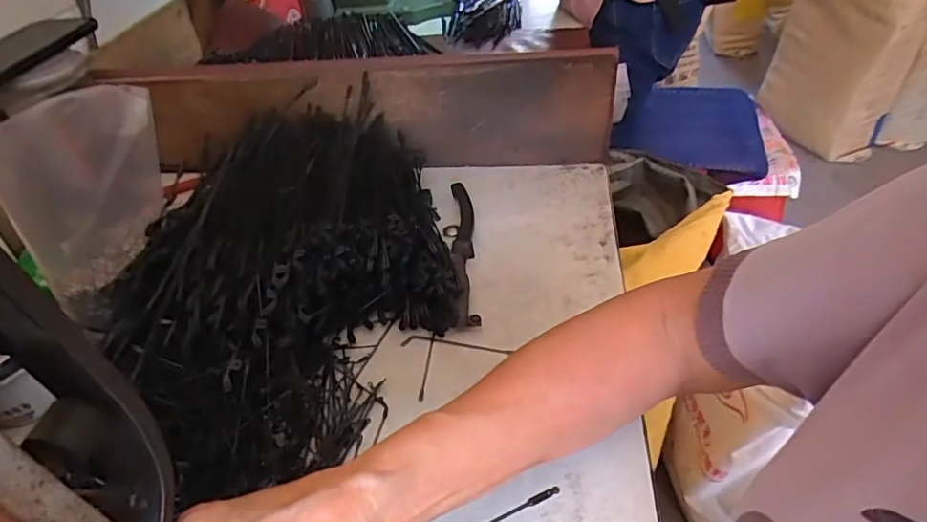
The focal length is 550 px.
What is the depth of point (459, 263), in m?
0.47
